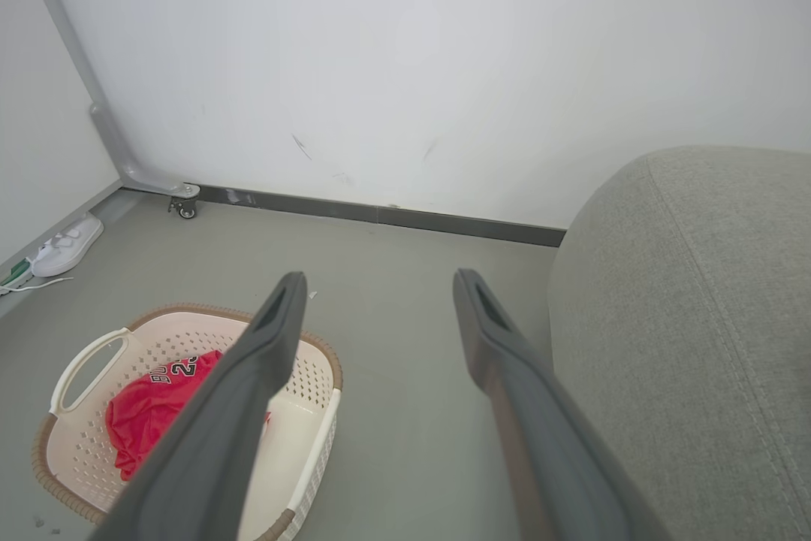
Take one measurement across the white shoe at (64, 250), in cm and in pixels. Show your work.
Actual span ≈ 16.7 cm
Edges: (33, 273), (102, 224)
Span in pixels = √((102 − 33)² + (273 − 224)²) = 85 px
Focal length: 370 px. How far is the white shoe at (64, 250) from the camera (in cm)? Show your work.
Depth = focal length × actual span ÷ span in pixels = 370 × 16.7 ÷ 85 = 72.7 cm
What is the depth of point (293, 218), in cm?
83.5
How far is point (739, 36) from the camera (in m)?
0.429
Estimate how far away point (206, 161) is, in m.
0.812
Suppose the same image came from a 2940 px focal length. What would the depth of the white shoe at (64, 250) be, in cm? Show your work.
Depth = focal length × actual span ÷ span in pixels = 2940 × 16.7 ÷ 85 = 577.6 cm
